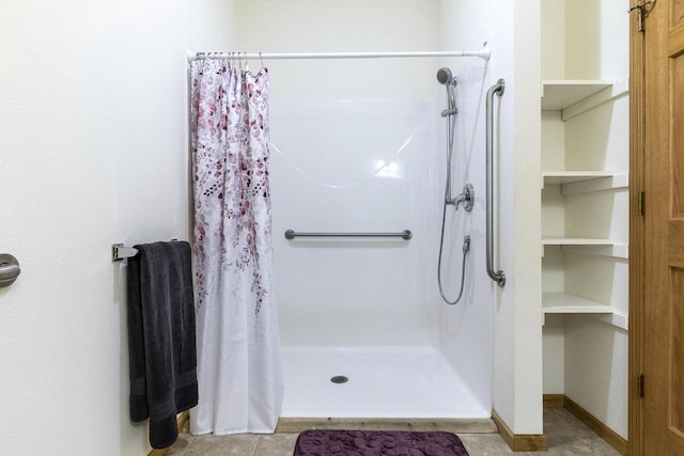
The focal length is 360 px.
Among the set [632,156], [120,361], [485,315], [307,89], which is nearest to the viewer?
[120,361]

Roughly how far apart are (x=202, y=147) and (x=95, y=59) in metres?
0.60

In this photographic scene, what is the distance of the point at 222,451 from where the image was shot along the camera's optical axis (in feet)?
4.99

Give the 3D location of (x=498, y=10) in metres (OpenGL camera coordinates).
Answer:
(0.70, 0.97, -1.63)

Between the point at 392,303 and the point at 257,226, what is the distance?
4.57 ft

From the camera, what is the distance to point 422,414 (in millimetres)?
1698

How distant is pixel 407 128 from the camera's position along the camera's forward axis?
2617mm

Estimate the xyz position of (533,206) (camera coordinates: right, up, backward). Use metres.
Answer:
(0.80, 0.09, -1.52)

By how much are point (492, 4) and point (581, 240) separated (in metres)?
1.17

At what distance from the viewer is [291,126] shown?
262 centimetres

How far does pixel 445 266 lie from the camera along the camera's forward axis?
249 centimetres

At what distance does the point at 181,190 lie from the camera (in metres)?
1.64

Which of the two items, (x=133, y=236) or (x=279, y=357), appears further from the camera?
(x=279, y=357)

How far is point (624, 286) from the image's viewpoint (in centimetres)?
156

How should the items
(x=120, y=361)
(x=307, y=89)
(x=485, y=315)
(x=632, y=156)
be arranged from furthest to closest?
1. (x=307, y=89)
2. (x=485, y=315)
3. (x=632, y=156)
4. (x=120, y=361)

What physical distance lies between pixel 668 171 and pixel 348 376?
5.99 feet

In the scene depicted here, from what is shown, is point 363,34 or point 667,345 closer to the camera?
point 667,345

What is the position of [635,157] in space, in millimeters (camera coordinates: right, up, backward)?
(1166, 280, -1447)

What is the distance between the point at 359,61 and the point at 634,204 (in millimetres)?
1938

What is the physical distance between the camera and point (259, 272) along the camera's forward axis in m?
1.65

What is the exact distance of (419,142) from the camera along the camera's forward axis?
2.62 meters

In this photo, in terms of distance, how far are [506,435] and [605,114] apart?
59.0 inches

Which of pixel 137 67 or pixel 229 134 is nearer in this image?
pixel 137 67
